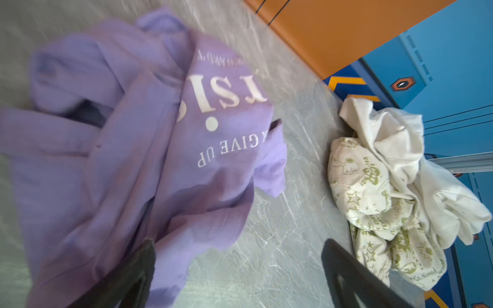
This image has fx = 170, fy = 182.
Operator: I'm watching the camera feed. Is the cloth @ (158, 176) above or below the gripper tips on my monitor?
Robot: Above
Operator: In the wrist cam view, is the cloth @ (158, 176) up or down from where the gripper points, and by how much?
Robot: Up 1.0 cm
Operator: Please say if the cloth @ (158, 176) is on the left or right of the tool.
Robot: Left
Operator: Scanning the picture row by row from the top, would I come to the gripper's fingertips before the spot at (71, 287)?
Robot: Yes
